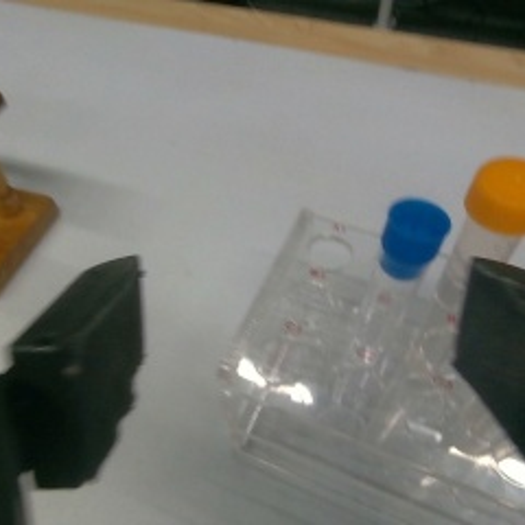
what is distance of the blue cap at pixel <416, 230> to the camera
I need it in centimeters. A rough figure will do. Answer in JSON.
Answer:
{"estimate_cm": 12}
